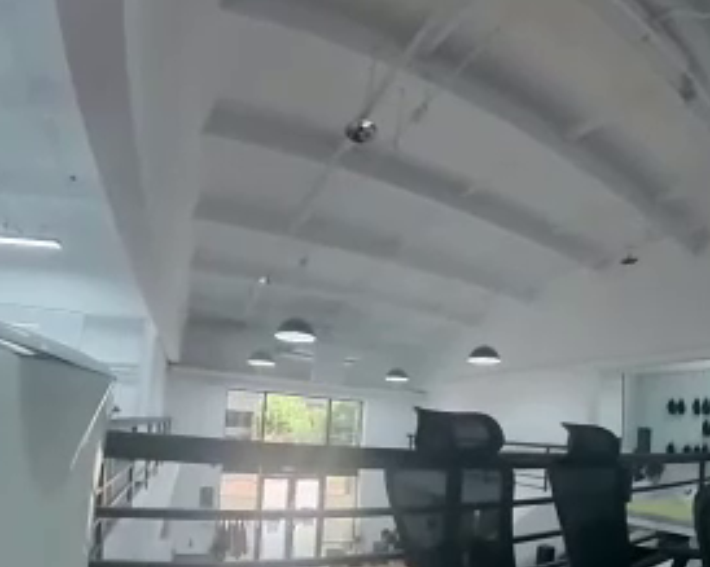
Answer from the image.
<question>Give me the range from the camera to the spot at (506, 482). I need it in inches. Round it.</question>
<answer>47 in</answer>
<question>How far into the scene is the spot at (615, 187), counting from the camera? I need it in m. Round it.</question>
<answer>3.39 m</answer>
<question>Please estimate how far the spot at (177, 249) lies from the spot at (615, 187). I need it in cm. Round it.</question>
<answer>504 cm</answer>
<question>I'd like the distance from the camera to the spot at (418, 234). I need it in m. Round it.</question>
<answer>5.30 m</answer>
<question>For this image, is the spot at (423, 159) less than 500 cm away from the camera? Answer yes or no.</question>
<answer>Yes</answer>
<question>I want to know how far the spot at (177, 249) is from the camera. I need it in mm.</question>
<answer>5078 mm</answer>
